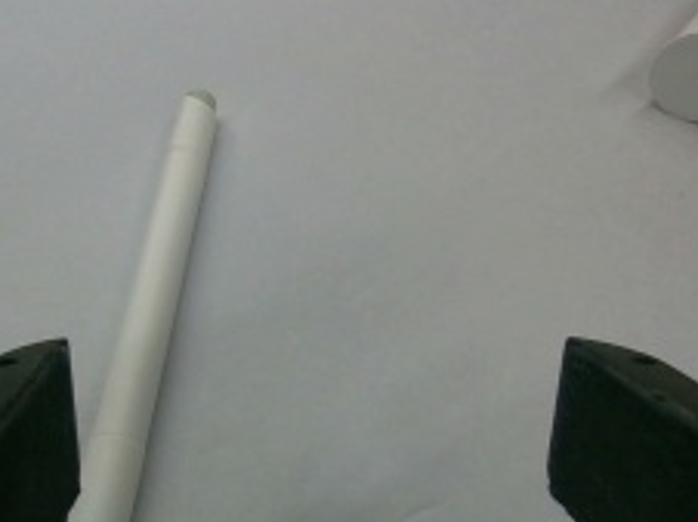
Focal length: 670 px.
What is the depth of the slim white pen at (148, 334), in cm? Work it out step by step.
Real size ≈ 1.3 cm
Edge pixels: (121, 327), (172, 341)
Size in the image = √((172 − 121)² + (341 − 327)²) = 53 px
Distance from the camera = focal length × real size ÷ size in the image = 670 × 1.3 ÷ 53 = 16.4 cm
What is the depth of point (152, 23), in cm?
25.7
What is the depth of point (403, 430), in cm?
15.5
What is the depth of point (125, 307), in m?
0.184
